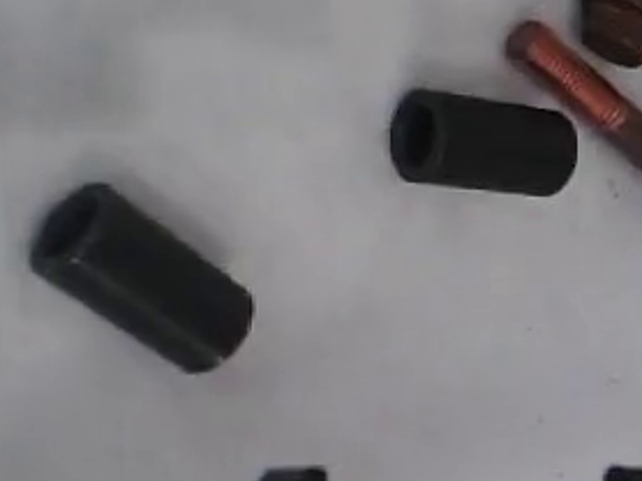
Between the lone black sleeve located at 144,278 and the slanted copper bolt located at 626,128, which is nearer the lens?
The lone black sleeve.

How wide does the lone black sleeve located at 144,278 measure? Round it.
0.02 metres.

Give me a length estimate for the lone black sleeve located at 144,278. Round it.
0.04 metres.

